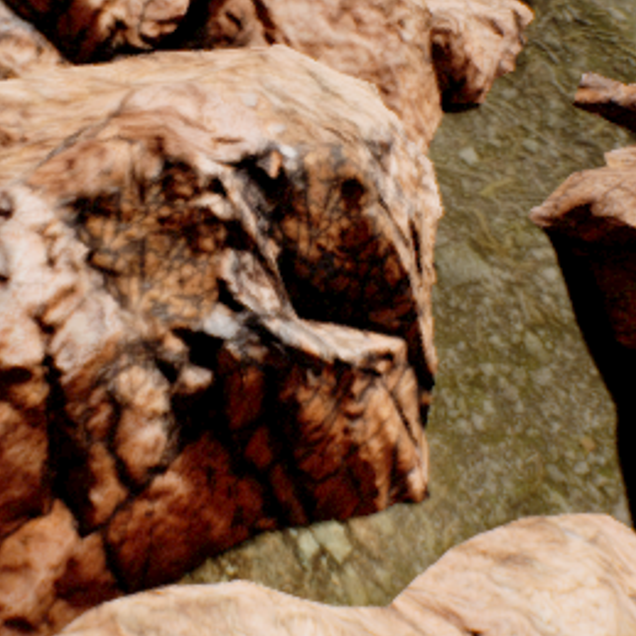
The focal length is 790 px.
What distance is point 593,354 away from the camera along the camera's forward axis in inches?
962

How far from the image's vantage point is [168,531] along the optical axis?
15.0 metres

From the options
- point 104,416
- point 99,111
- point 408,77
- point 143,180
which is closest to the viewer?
point 104,416

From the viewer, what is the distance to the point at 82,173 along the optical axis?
1536cm

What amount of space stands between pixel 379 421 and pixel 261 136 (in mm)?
6736

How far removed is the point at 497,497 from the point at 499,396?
2.79 m

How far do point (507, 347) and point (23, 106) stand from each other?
583 inches

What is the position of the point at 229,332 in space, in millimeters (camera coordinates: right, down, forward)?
(-1691, 193, 14930)

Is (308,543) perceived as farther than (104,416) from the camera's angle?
Yes

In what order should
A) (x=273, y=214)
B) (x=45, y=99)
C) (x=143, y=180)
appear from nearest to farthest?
(x=143, y=180)
(x=273, y=214)
(x=45, y=99)

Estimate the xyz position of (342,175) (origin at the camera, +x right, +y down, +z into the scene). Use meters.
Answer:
(0.52, -3.20, 17.24)

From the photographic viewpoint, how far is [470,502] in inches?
813

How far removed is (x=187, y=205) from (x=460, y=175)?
13786mm

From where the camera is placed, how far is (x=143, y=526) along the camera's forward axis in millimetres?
14590

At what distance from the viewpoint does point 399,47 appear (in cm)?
2565

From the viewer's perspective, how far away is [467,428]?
21733 mm

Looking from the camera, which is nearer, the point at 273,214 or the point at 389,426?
the point at 273,214

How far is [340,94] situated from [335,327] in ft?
19.5

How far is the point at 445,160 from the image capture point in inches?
1050

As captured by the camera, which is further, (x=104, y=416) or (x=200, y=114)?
(x=200, y=114)

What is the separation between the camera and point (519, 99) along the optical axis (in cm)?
2955

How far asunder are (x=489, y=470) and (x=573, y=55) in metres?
18.6

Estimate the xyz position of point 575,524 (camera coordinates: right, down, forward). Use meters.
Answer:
(6.05, 4.66, 20.97)
